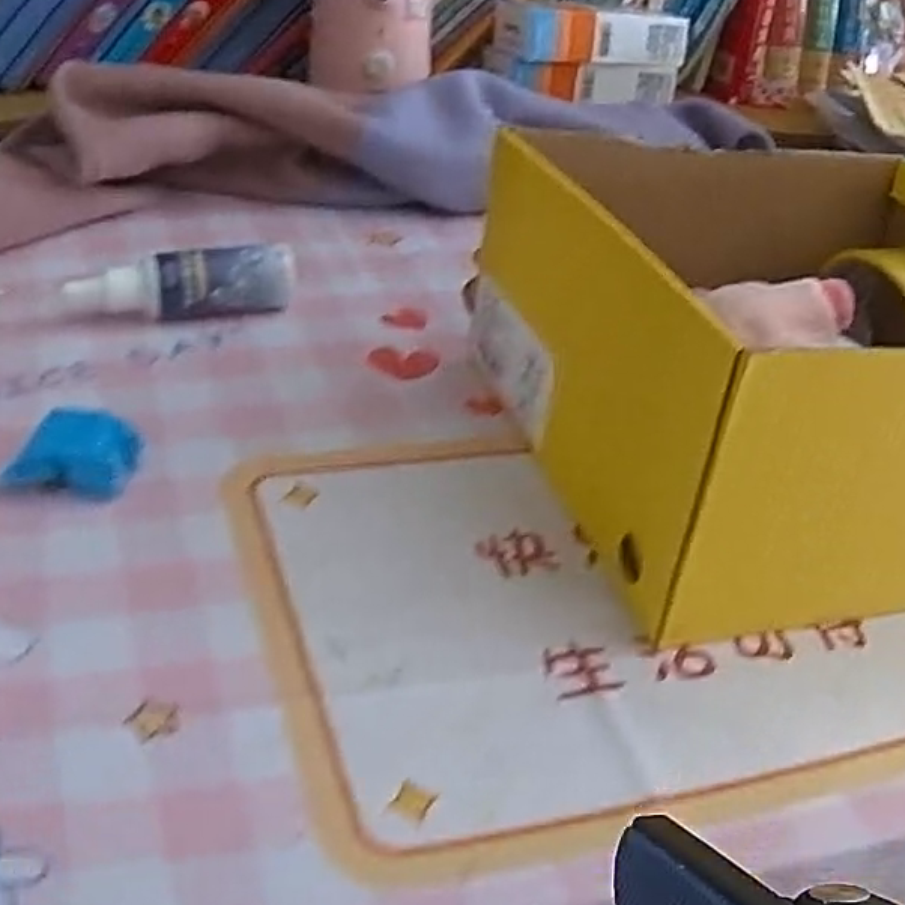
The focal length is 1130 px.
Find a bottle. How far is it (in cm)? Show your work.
Position in the image: (200, 283)
Endpoints: (62, 294), (294, 276)
Apparent span = sqrt((294 - 62)**2 + (294 - 276)**2) = 233 px
Real span ~ 11.7 cm
Distance = focal length * real span / apparent span = 1130 * 11.7 / 233 = 56.7 cm
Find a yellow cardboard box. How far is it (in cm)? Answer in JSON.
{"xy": [802, 486], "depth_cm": 34.2}
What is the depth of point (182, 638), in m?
0.374
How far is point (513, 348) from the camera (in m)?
0.479
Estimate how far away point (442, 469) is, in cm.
46.1
